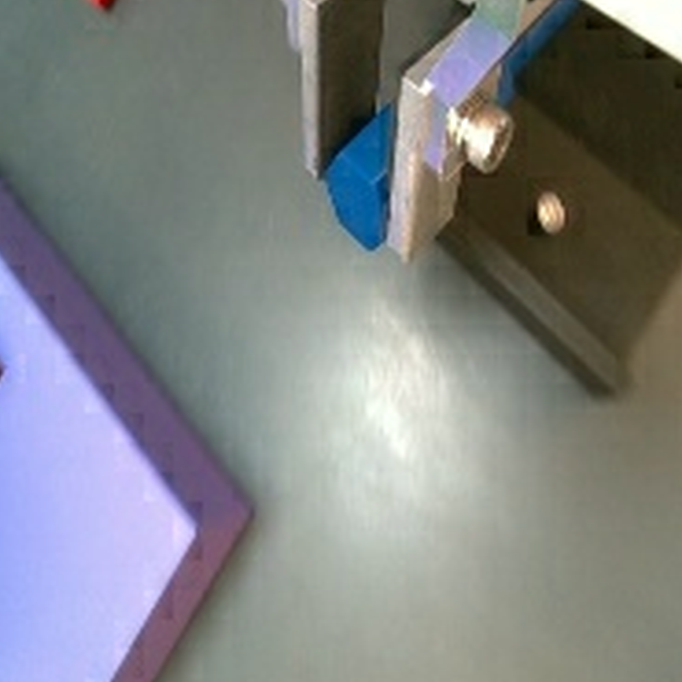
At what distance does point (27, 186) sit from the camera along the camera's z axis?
12.08 inches

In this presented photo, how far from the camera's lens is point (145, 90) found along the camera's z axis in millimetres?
291

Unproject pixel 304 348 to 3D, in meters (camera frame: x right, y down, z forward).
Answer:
(-0.016, 0.002, 0.259)

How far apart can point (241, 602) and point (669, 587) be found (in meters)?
0.17

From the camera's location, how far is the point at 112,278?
0.29 metres

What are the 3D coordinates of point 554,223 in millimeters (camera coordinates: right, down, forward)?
(83, -35, 222)

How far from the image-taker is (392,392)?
247 millimetres

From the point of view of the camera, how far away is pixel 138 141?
290 mm

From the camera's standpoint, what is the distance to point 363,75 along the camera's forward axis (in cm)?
15.2

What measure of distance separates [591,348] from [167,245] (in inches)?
7.68

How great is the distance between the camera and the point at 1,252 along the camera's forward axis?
247 millimetres

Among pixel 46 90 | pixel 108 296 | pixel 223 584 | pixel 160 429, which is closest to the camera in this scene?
pixel 160 429

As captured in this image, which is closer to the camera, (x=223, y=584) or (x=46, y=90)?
(x=223, y=584)

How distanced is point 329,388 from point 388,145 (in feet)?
0.39

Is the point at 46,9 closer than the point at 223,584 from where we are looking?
No

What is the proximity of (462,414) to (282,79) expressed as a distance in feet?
0.47

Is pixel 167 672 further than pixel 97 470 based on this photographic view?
Yes

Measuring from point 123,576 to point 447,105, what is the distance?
0.17 m

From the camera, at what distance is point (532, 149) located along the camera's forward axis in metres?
0.23

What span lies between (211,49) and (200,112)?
0.03m

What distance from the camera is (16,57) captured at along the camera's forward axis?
31.6 cm

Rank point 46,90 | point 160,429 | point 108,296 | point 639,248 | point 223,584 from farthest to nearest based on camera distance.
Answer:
point 46,90 → point 108,296 → point 223,584 → point 160,429 → point 639,248

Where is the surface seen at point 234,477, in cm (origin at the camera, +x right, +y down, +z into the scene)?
(-4.8, 4.6, 26.3)
